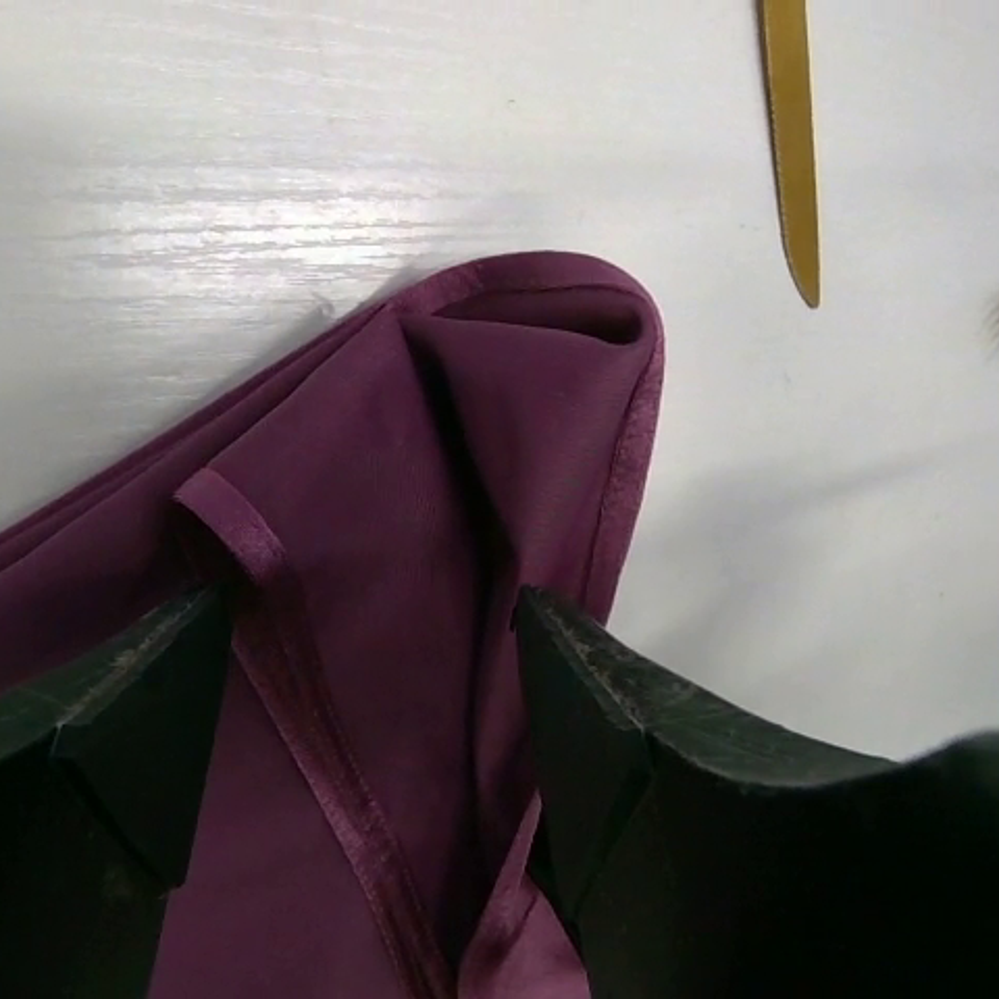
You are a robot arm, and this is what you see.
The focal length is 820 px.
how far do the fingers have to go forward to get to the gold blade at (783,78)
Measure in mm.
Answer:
I'd say 162 mm.
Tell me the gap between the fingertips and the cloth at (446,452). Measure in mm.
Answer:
The fingertips are 50 mm from the cloth at (446,452).
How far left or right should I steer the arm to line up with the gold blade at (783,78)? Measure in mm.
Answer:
It comes to 116 mm right.
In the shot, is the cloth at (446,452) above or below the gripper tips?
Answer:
In the shot, the cloth at (446,452) is above the gripper tips.
